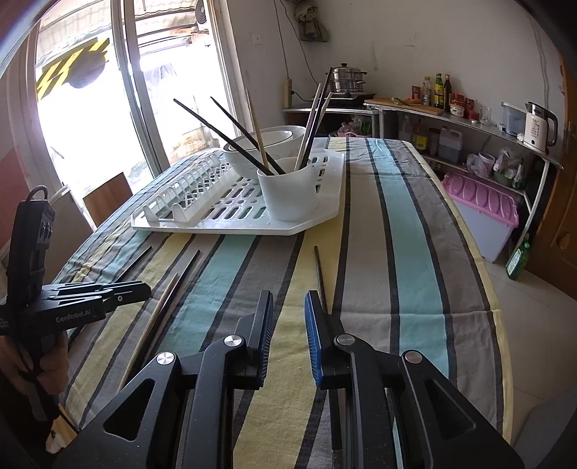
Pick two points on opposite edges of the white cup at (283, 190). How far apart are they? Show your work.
Physical size ≈ 6.4 cm
Endpoints: (262, 196), (314, 183)
Apparent size = √((314 − 262)² + (196 − 183)²) = 54 px
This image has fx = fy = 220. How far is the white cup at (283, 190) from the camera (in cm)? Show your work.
Depth = focal length × physical size ÷ apparent size = 220 × 6.4 ÷ 54 = 26.1 cm
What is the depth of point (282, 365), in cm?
15.2
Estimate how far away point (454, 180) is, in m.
1.03
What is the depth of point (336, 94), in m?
1.17
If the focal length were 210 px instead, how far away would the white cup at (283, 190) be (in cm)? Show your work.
Depth = focal length × physical size ÷ apparent size = 210 × 6.4 ÷ 54 = 24.9 cm
